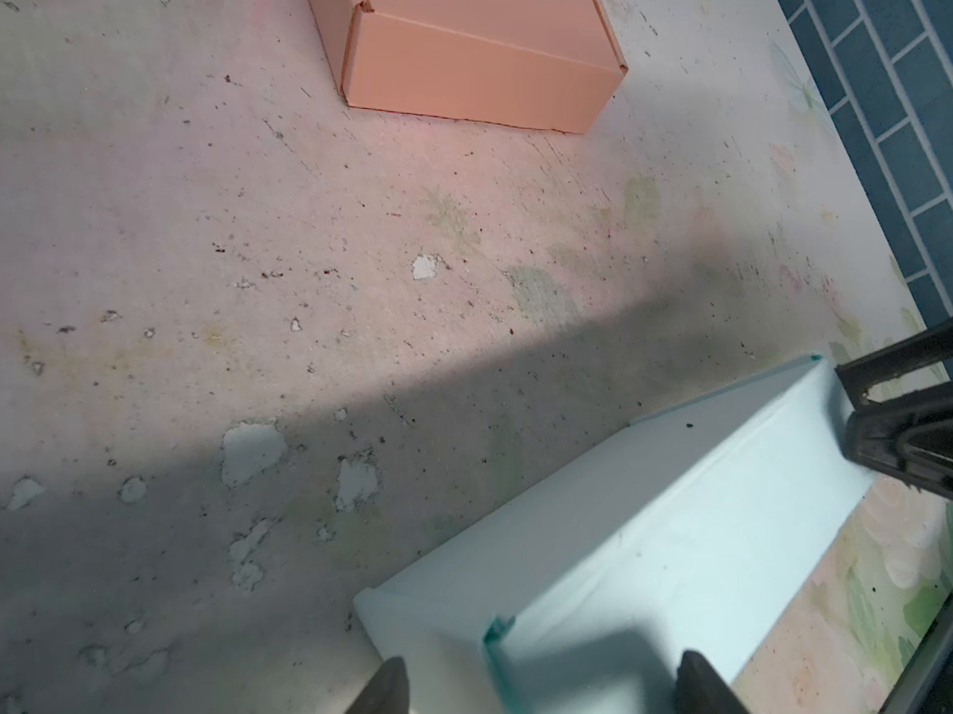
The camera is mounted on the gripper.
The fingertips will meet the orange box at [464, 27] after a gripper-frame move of 2.9 cm left, 13.1 cm up and 19.4 cm forward.
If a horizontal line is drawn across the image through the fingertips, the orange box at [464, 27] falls above it.
